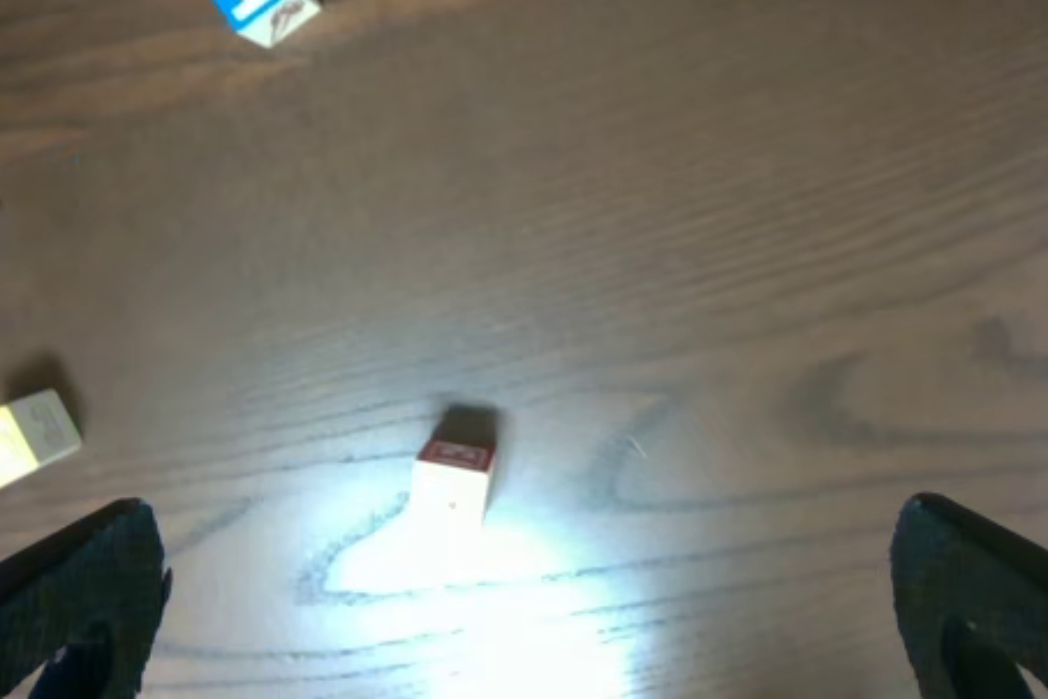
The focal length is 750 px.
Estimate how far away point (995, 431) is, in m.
0.306
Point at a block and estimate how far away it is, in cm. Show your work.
Position in the image: (21, 436)
Edge pixels: (2, 408), (32, 470)
Size in pixels = √((32 − 2)² + (470 − 408)²) = 69 px
True size ≈ 2.9 cm
Distance = focal length × true size / size in pixels = 750 × 2.9 / 69 = 31.5 cm
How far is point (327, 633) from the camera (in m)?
0.343
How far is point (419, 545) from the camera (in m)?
0.335
